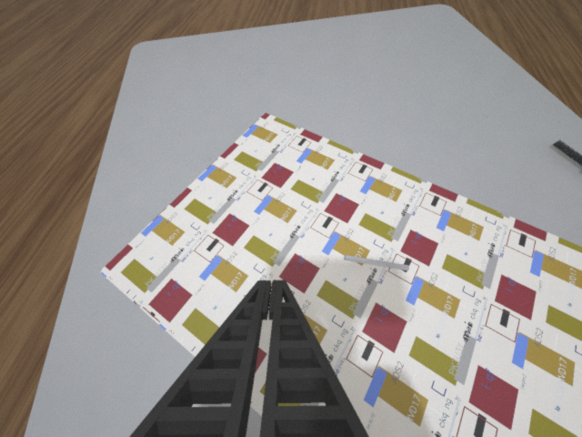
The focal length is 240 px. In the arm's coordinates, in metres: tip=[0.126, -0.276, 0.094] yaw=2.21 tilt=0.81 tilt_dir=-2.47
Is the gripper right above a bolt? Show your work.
Bolt: pixel (568, 151)
Spot straight below the gripper: (273, 288)
Gap right in the image ≈ 0.237 m
Gap up in the image ≈ 0.112 m
Image right, in the arm's axes = (cos(yaw), sin(yaw)) = (cos(2.21), sin(2.21)) = (-0.597, 0.803)
Image up, in the arm's axes = (-sin(yaw), cos(yaw)) = (-0.803, -0.597)
Move = gap right · image right + gap up · image up = 0.237 · (-0.597, 0.803) + 0.112 · (-0.803, -0.597) = (-0.231, 0.123) m
Target = tip + move = (0.126, -0.276) + (-0.231, 0.123) = (-0.105, -0.153) m
Length of the move = √((-0.231)² + 0.123²) = 0.262 m
Lined up (within 0.02 m)? 0.262 ≥ 0.02, so no
